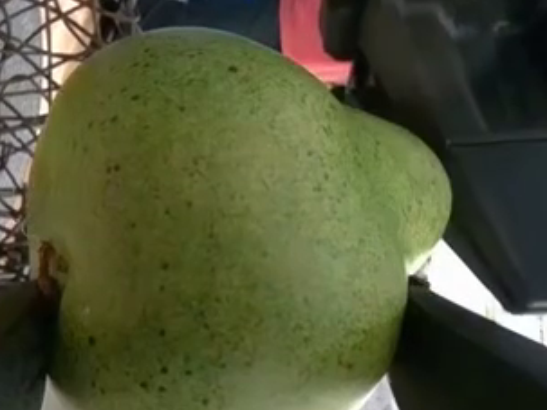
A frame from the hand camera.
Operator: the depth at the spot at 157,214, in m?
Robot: 0.082 m.
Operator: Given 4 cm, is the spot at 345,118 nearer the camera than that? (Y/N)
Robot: N.
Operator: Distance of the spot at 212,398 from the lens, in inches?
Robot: 3.3 in.
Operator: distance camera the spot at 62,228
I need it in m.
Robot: 0.086 m.
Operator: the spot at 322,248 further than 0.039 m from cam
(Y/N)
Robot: Y.
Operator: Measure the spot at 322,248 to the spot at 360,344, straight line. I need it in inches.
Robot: 0.6 in.
